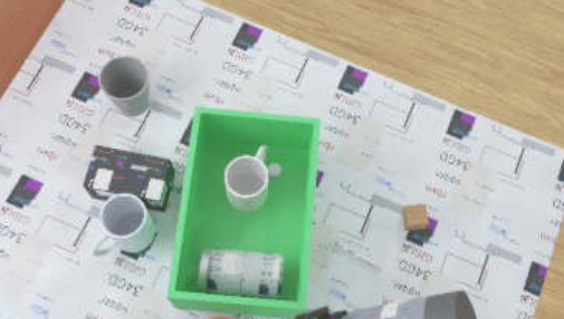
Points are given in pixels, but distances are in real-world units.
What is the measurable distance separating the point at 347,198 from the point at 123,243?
375mm

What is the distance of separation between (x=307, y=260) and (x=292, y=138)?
235 mm

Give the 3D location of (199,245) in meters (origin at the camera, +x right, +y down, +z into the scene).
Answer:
(-0.135, 0.140, 1.178)

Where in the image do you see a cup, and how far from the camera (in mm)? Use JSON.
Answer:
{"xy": [126, 84], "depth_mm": 1253}

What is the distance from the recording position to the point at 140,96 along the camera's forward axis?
1.174 meters

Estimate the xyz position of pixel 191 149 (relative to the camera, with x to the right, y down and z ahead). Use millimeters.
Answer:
(-139, -16, 1109)

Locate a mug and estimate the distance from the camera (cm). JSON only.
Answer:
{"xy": [247, 181], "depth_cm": 121.2}

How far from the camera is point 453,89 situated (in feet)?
7.276

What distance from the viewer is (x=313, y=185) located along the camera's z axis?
1095 mm

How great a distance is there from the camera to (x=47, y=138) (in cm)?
123.5

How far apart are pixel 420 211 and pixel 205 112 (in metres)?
0.388

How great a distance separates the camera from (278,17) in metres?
2.283

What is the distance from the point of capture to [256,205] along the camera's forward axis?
1.178 meters

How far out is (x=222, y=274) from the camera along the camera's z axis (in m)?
1.096

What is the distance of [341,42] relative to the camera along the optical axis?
2.260 metres
